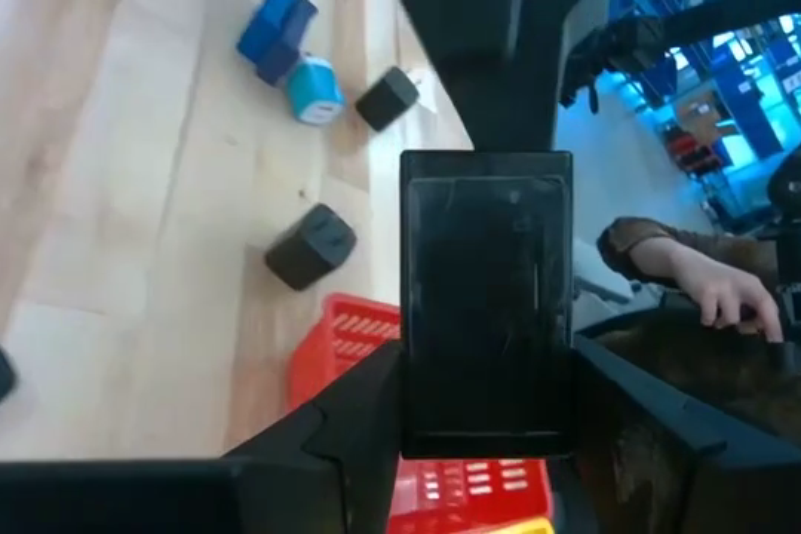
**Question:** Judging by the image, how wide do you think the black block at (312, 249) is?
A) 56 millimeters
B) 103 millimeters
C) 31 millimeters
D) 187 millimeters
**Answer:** C

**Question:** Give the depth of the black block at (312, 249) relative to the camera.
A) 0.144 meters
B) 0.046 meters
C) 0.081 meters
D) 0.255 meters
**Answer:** D

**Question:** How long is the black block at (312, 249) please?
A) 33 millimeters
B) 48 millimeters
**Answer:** B

